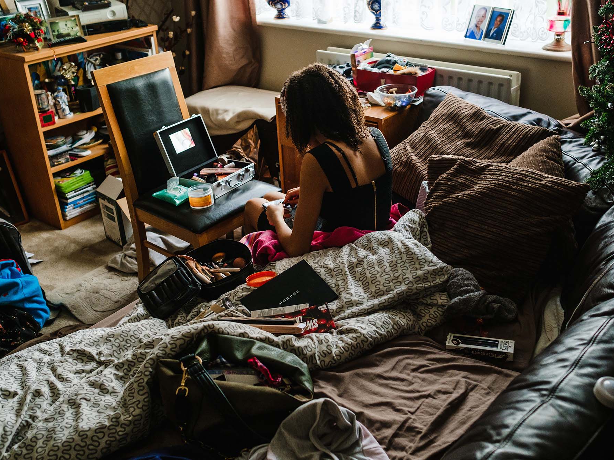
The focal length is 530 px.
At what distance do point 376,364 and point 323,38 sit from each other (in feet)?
8.12

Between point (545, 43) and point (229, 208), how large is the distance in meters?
1.72

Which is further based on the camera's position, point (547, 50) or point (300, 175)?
point (547, 50)

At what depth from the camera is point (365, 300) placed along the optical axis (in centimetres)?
149

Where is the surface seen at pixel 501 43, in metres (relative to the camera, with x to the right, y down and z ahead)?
(0.96, -0.92, 2.60)

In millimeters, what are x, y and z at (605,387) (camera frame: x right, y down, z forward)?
(466, 246, 823)

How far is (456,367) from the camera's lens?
4.26 feet

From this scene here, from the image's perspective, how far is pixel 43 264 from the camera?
2.80 m

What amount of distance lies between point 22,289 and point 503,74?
2396mm

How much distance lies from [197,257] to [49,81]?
5.97 ft

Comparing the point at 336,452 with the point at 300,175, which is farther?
the point at 300,175

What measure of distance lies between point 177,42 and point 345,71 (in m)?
1.52

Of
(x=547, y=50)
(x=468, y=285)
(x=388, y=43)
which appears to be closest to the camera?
(x=468, y=285)

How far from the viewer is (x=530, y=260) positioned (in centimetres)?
153

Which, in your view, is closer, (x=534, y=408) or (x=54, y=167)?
(x=534, y=408)

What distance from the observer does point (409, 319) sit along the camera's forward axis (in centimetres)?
146

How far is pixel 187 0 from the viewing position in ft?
11.7

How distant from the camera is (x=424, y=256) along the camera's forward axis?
1546 millimetres

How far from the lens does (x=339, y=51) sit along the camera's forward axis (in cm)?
315

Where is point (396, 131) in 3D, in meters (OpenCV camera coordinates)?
(0.43, -0.47, 2.52)

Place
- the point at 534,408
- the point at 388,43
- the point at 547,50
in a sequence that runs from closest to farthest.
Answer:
1. the point at 534,408
2. the point at 547,50
3. the point at 388,43

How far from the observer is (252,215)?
2229 millimetres

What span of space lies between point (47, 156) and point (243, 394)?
93.4 inches
